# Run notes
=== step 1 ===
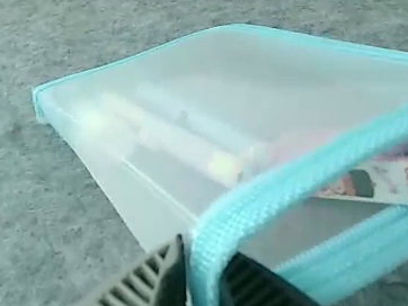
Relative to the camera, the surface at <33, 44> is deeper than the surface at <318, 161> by 9 inches.
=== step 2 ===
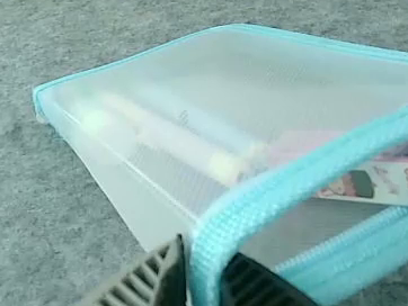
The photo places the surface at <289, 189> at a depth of 5 inches.
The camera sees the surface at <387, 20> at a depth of 12 inches.
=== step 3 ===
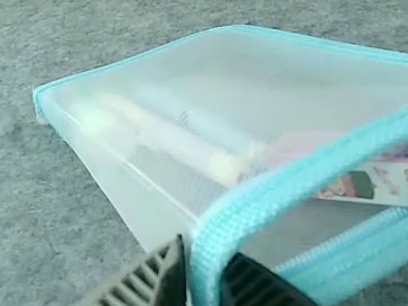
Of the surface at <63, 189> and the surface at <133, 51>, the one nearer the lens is the surface at <63, 189>.
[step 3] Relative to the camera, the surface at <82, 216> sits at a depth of 10 inches.
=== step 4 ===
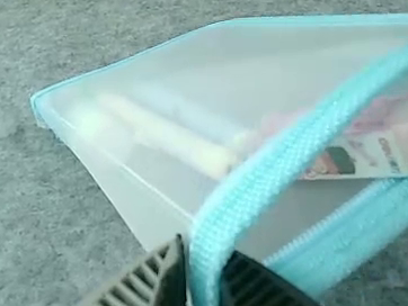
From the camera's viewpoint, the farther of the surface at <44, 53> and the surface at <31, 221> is the surface at <44, 53>.
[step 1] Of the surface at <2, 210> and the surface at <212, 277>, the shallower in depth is the surface at <212, 277>.
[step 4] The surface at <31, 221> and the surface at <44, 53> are 5 inches apart.
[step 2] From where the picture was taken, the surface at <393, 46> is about 11 inches away.
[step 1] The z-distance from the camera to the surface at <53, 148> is 11 inches.
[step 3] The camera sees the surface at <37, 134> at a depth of 11 inches.
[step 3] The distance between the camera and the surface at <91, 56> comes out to 13 inches.
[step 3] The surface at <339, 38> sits 12 inches from the camera.
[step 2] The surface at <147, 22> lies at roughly 13 inches from the camera.
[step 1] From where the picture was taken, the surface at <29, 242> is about 9 inches away.
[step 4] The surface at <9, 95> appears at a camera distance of 12 inches.
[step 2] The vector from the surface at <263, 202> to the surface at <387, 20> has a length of 9 inches.
